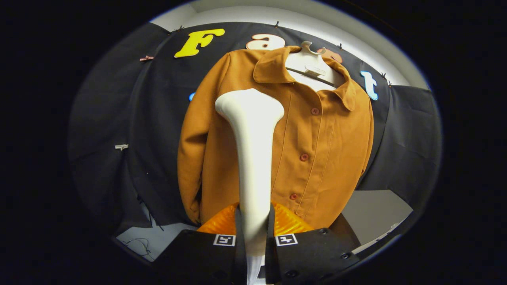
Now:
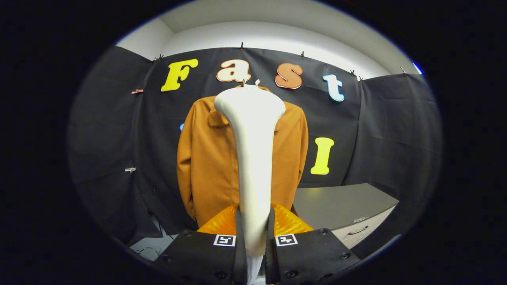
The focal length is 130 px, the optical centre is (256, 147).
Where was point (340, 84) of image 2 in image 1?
[374, 83]
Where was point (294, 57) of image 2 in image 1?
[333, 46]
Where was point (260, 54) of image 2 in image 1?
[297, 35]
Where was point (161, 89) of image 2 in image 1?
[175, 55]
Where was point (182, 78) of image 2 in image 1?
[203, 45]
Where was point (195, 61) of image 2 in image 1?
[222, 30]
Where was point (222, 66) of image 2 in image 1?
[253, 38]
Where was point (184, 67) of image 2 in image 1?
[207, 35]
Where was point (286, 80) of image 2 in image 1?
hidden
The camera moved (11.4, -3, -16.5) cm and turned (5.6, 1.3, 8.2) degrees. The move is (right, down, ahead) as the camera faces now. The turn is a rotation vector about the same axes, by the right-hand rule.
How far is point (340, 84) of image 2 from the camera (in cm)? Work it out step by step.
Match in image 1: (374, 83)
Lens distortion: too large to triangulate
Depth ~ 77.2 cm
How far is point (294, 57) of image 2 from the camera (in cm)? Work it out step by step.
Match in image 1: (333, 46)
Lens distortion: too large to triangulate
Depth ~ 75.3 cm
